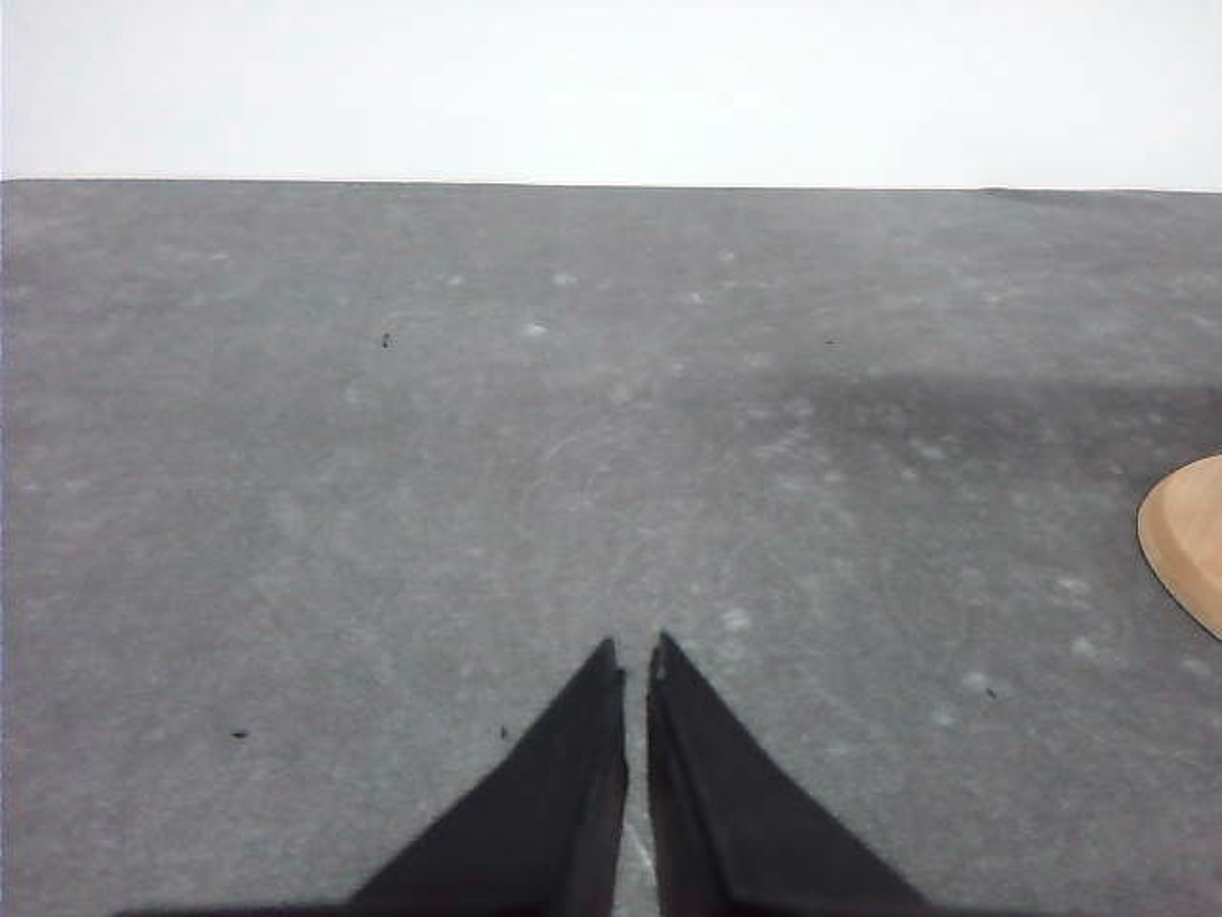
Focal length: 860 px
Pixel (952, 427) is 0 millimetres above the table.
